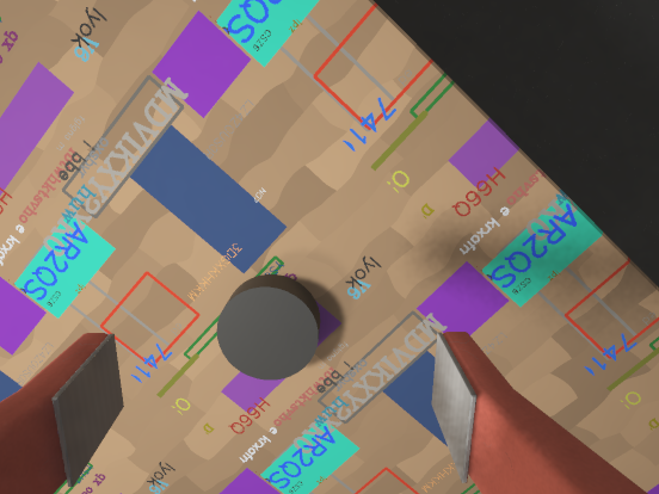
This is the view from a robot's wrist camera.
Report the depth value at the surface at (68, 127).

Looks like 24.2 cm.

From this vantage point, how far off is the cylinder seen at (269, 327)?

24.9 cm from the camera.

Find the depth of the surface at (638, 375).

Looks like 27.2 cm.

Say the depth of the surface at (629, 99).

The surface at (629, 99) sits about 87.3 cm away.

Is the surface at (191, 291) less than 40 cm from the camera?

Yes

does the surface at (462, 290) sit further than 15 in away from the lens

No

